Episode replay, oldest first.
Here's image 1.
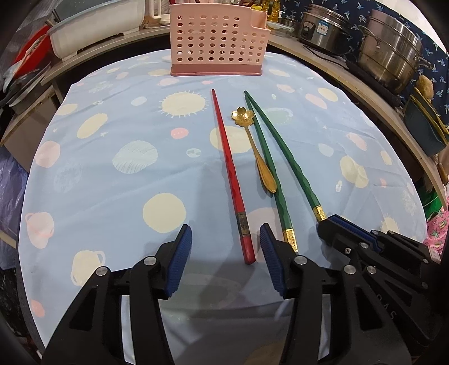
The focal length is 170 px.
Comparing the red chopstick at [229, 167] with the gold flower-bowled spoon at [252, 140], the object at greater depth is the gold flower-bowled spoon.
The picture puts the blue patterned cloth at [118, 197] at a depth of 13.5 cm.
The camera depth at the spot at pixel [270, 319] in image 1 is 9.4 cm.
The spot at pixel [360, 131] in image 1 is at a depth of 24.7 cm.
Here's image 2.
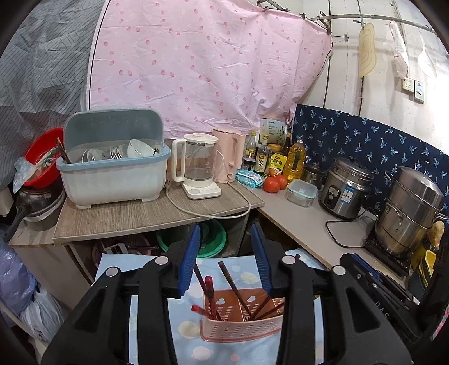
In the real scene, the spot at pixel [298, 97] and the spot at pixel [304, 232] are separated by 96.7 cm, point to point.
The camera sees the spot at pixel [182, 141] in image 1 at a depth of 17.7 cm.
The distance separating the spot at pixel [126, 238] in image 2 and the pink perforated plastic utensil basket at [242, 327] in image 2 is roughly 68.0 cm.
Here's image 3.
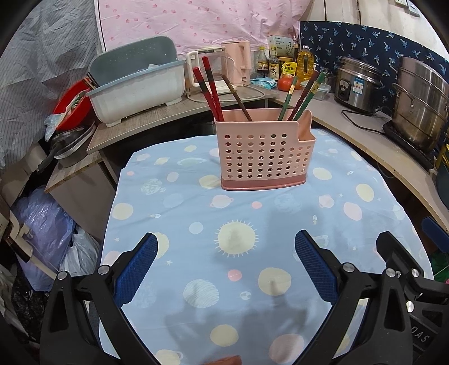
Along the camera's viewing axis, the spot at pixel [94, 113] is 59.2 cm out.
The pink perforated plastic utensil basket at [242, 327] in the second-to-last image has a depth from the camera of 20.9 cm.
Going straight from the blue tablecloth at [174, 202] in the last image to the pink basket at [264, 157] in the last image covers 19.5 cm.
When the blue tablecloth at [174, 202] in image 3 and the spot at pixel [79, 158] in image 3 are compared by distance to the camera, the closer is the blue tablecloth at [174, 202] in image 3.
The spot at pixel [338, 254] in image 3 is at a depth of 22.3 cm.
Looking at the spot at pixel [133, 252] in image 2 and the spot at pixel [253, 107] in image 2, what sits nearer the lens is the spot at pixel [133, 252] in image 2.
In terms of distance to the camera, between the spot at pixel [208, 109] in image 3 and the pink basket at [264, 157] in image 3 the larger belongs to the spot at pixel [208, 109] in image 3.
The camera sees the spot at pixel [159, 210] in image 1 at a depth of 13.4 cm.
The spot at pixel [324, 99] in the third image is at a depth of 71.6 cm.
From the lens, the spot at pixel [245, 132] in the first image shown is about 19.5 cm away.
